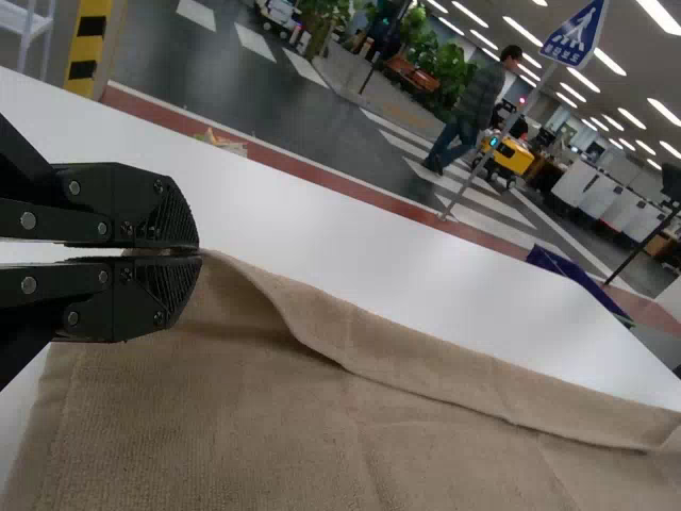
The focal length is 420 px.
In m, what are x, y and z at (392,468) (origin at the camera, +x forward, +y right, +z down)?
(0.276, 0.035, 0.145)

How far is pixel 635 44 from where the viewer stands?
5.623 meters

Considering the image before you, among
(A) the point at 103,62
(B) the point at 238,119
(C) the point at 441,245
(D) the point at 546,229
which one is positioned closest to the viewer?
(C) the point at 441,245

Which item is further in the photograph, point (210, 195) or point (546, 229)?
point (546, 229)

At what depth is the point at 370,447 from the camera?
0.283 metres

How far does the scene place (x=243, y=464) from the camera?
234 millimetres

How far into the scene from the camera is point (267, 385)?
286 mm

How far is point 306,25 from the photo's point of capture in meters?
8.615

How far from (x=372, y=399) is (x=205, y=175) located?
328 mm

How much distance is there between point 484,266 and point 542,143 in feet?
26.616

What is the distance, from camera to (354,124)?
17.676ft

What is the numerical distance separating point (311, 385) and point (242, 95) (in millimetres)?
4044

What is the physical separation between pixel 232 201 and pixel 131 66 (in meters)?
3.218

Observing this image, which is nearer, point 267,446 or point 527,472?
point 267,446

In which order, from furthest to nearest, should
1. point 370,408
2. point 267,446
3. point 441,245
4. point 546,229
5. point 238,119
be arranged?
point 546,229 → point 238,119 → point 441,245 → point 370,408 → point 267,446

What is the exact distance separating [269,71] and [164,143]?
5416mm

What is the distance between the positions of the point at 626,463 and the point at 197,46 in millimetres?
5254

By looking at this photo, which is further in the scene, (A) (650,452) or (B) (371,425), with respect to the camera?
(A) (650,452)

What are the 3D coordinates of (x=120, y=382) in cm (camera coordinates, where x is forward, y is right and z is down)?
(24.6, -13.0, 7.8)

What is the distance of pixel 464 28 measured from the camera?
8.114 meters

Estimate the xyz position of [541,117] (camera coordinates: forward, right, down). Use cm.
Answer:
(765.1, 371.1, -246.8)

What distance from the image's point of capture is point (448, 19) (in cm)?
819.3

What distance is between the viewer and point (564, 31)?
3.117 m
